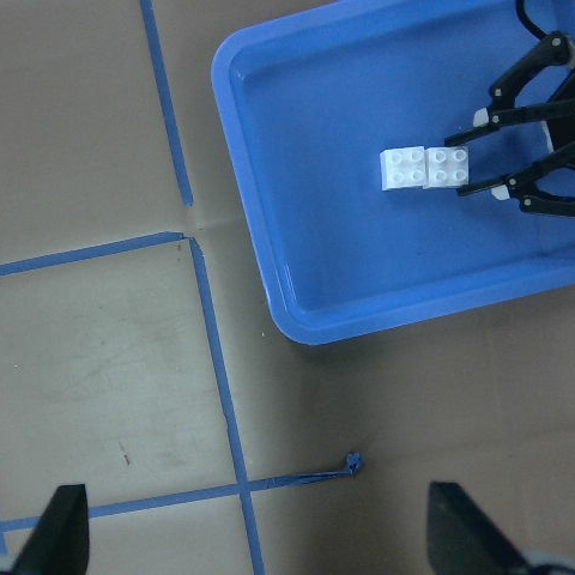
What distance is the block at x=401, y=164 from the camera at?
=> About 46.3cm.
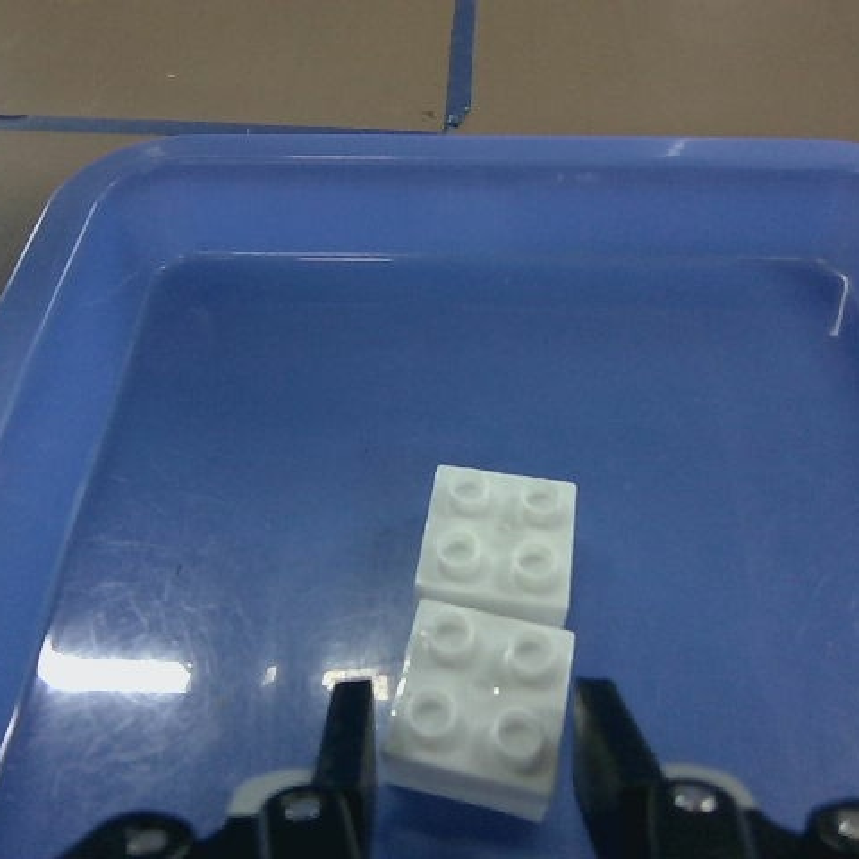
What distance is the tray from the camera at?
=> About 20.5cm.
